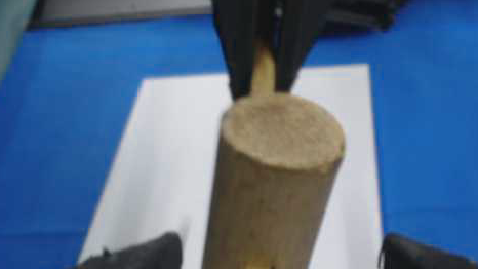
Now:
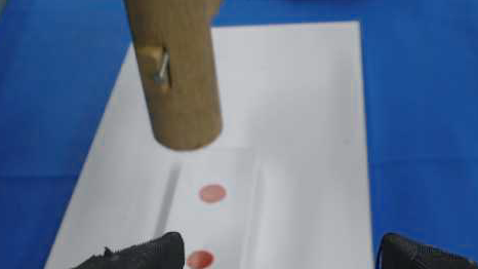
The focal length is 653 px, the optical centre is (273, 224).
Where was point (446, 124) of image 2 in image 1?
[460, 171]
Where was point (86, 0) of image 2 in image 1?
[95, 47]
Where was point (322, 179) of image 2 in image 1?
[334, 231]
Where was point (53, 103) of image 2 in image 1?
[62, 154]
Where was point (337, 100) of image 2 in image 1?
[348, 147]
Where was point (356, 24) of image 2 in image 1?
[365, 68]
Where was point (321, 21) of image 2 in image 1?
[330, 65]
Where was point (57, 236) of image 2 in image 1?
out of view
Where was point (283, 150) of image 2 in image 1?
hidden
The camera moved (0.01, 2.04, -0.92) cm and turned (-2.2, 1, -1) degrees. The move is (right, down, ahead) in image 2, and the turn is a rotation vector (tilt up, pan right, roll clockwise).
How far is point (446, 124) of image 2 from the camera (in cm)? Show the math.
Same point in image 1: (460, 171)
Lens distortion: small
Without the rotation = (460, 171) rotated by (2.2, -1, 1) degrees = (450, 149)
Shift in y = 149 − 124 = 25 px
Pixels from centre = 149 − 224 = -75 px
Depth = (focal length × move down − pixels from centre × move ahead) / shift = (653 × 2.04 − (-75) × (-0.92)) / 25 = (1332.12 − 69) / 25 = 1263.12 / 25 = 50.5 cm
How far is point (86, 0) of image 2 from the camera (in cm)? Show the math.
Same point in image 1: (95, 47)
Lens distortion: small
Without the rotation = (95, 47) rotated by (2.2, -1, 1) degrees = (84, 16)
Shift in y = 16 − 0 = 16 px
Pixels from centre = 16 − 224 = -208 px
Depth = (focal length × move down − pixels from centre × move ahead) / shift = (653 × 2.04 − (-208) × (-0.92)) / 16 = (1332.12 − 191.36) / 16 = 1140.76 / 16 = 71.3 cm
